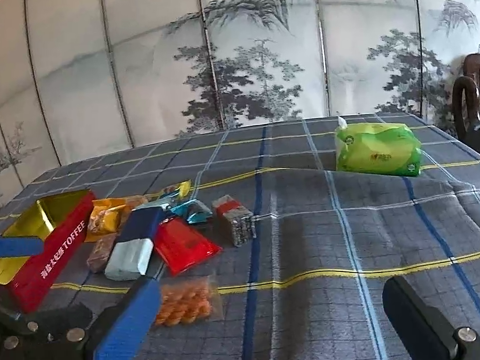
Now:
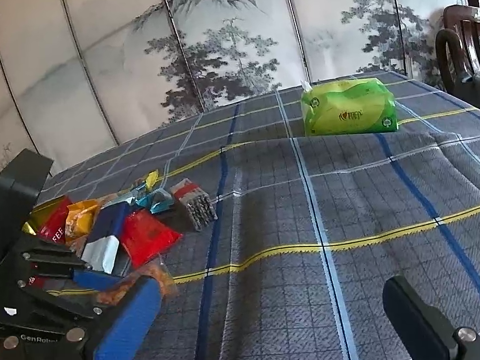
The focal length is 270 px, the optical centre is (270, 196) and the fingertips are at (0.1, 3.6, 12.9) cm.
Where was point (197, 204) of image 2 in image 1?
[242, 221]
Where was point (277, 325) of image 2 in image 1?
[325, 336]
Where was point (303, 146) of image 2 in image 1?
[336, 180]
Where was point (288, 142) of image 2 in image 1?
[322, 174]
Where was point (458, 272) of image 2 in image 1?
[467, 303]
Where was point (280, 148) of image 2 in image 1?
[315, 178]
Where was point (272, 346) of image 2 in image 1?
[321, 354]
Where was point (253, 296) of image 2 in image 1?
[300, 311]
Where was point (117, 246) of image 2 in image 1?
[151, 250]
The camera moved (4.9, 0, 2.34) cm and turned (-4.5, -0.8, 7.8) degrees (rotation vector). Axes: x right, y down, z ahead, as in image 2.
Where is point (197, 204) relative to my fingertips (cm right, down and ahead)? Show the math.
Same point in image 1: (242, 221)
Lens distortion: small
Corrected for the turn = (242, 221) rotated by (4.5, 0.8, -7.8) degrees = (248, 203)
Shift in x = 248 - 197 = 51 px
Pixels from centre = 248 - 270 = -22 px
Depth = (focal length · move right - pixels from centre · move ahead) / shift = (270 · 4.9 - (-22) · 2.34) / 51 = (1323 - (-51.48)) / 51 = 1374.48 / 51 = 27.0 cm
Right of the camera = (x - centre x) · depth / focal length = (197 - 270) · 27.0 / 270 = -7.3 cm
Down from the camera = (y - centre y) · depth / focal length = (204 - 196) · 27.0 / 270 = 0.8 cm
From the fingertips = (right, down, depth) - fingertips = (-7.3, 0.8, 27.0) - (0.1, 3.6, 12.9) = (-7.4, -2.8, 14.1) cm
If I closed now, would that point be between the fingertips? no
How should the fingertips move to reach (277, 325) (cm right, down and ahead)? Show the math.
Same point in image 1: (325, 336)
Lens distortion: too large to triangulate
Depth by eye ≈ 16.1 cm
Right of the camera ≈ 0.5 cm
Down from the camera ≈ 8.3 cm
From the fingertips = (right, down, depth) - fingertips = (0.5, 8.3, 16.1) - (0.1, 3.6, 12.9) = (0.4, 4.7, 3.2) cm
If I closed now, would that point be between the fingertips? no
